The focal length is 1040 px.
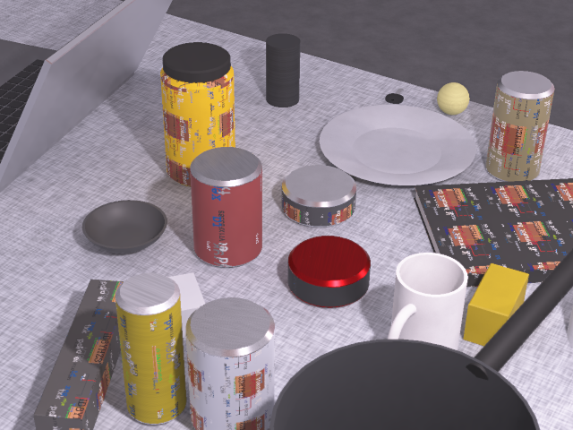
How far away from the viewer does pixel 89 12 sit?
1.631 m

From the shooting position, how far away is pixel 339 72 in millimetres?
1477

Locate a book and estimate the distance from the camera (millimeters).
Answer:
(525, 221), 1148 millimeters

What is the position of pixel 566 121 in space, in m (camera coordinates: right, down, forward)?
(0.767, -0.257, 2.820)

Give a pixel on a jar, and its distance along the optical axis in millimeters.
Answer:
(196, 104), 1156 millimeters

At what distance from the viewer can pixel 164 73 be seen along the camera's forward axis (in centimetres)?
116.8

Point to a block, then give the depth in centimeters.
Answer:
(494, 303), 98.5 centimeters

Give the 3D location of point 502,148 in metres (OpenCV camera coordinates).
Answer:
(0.256, -0.079, 1.219)

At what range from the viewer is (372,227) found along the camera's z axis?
116.4cm

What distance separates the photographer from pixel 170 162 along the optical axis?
122.0 cm

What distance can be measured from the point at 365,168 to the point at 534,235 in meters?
0.227

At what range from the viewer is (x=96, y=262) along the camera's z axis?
110.6 cm

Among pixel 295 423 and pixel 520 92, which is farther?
pixel 520 92

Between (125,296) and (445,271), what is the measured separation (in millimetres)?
303

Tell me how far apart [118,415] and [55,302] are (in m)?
0.177

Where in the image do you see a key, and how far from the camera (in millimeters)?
[395,97], 1412 millimeters

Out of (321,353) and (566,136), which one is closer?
(321,353)

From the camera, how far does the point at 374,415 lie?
88.1cm

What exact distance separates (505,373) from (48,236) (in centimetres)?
51.3

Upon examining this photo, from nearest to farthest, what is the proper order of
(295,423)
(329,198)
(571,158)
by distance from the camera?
(295,423) < (329,198) < (571,158)

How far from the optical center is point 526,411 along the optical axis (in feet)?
2.551
